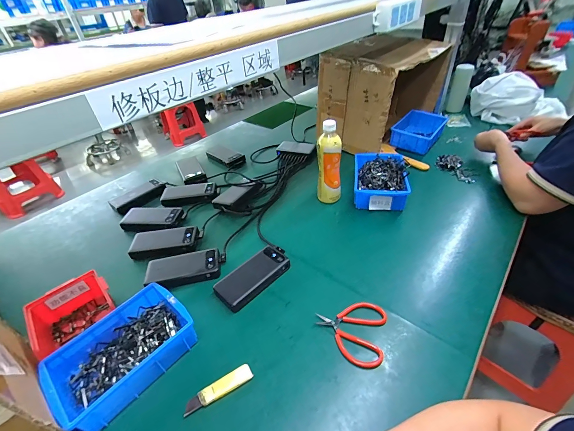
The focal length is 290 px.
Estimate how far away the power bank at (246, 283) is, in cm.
58.7
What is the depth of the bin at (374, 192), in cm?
79.1
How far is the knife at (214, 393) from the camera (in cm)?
43.8
